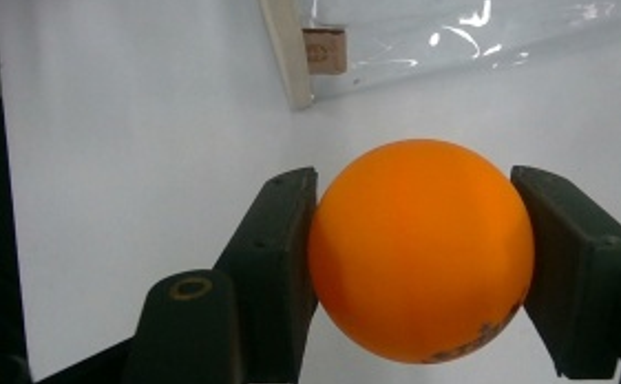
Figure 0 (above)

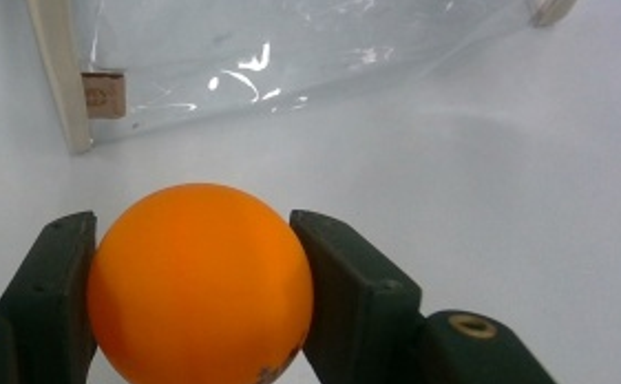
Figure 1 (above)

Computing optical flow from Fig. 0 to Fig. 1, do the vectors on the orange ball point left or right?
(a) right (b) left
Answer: (b)
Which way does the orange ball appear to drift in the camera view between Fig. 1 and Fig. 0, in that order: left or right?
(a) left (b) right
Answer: (b)
